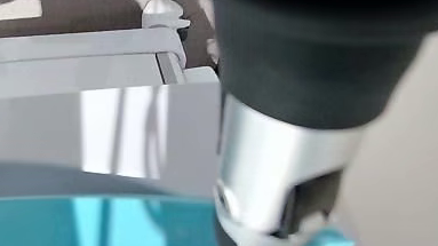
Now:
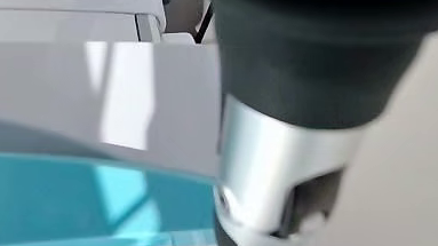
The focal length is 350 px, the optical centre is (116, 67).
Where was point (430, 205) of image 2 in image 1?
out of view
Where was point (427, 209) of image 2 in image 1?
out of view
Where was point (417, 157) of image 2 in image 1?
out of view
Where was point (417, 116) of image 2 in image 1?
out of view
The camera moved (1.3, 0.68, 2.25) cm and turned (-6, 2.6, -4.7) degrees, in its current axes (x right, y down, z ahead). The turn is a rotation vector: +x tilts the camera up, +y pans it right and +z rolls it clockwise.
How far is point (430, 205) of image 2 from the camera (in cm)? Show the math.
In image 1: out of view, so can't triangulate
Depth ≈ 37.8 cm
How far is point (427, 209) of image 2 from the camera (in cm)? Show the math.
In image 1: out of view, so can't triangulate
Depth ≈ 38.2 cm
